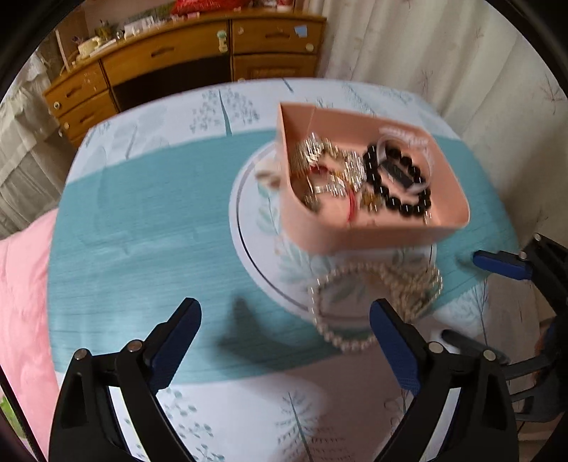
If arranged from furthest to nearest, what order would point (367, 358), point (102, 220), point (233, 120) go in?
point (233, 120)
point (102, 220)
point (367, 358)

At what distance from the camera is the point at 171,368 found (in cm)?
7.3

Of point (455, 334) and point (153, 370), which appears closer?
point (153, 370)

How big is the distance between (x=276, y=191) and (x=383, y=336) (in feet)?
0.469

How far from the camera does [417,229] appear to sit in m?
0.136

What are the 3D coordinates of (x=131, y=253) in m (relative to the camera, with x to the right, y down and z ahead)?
(-0.128, 0.011, 0.154)

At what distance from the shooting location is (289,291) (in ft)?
0.509

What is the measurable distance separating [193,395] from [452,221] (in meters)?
0.272

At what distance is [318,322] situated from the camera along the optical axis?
0.476 feet

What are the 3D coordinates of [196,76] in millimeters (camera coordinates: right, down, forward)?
(-327, -625, 608)

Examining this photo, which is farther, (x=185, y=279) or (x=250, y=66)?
(x=250, y=66)

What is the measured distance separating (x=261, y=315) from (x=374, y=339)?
0.086 meters

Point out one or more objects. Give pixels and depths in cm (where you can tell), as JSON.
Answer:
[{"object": "pink cushion", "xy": [21, 284]}, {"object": "pink tray", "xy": [359, 235], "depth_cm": 13.8}, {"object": "white watch", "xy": [397, 173], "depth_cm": 19.9}, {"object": "pearl necklace", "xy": [373, 295]}, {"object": "black bead bracelet", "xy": [401, 204]}]

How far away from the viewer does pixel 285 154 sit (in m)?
0.141

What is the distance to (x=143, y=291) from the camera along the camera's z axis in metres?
0.143

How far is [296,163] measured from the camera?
19.1 cm

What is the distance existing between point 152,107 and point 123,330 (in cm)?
29.8

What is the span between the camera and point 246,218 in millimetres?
175
